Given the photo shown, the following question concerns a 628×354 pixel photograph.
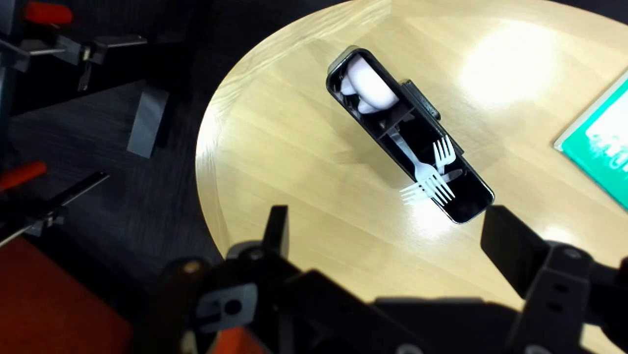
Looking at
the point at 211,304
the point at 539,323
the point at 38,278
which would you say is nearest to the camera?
the point at 539,323

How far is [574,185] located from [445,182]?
0.27 m

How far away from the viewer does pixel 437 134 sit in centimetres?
42.5

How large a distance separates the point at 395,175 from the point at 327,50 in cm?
21.3

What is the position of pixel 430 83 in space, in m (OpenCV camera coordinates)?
(0.161, -0.134, 0.512)

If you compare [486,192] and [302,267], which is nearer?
[486,192]

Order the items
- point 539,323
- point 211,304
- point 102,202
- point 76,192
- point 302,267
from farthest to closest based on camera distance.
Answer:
1. point 102,202
2. point 302,267
3. point 76,192
4. point 211,304
5. point 539,323

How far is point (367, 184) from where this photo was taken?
56.6cm

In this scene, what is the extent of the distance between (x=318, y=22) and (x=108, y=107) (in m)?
0.87

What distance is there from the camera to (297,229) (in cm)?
59.1

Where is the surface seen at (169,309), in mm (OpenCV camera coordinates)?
(-37, 33, 90)

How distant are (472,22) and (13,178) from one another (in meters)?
0.65

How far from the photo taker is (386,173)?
0.56m

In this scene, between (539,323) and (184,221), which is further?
(184,221)

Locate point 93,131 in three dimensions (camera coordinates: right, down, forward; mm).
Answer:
(-689, -144, 1109)

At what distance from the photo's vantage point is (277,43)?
49.4 centimetres

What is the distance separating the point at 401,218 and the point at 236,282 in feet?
1.66

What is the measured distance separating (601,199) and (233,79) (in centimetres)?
60.2

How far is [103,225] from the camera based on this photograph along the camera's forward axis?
1209mm

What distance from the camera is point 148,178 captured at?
45.64 inches

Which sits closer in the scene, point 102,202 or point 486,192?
point 486,192

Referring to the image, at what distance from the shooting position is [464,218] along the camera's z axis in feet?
1.51

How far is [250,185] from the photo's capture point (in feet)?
1.85
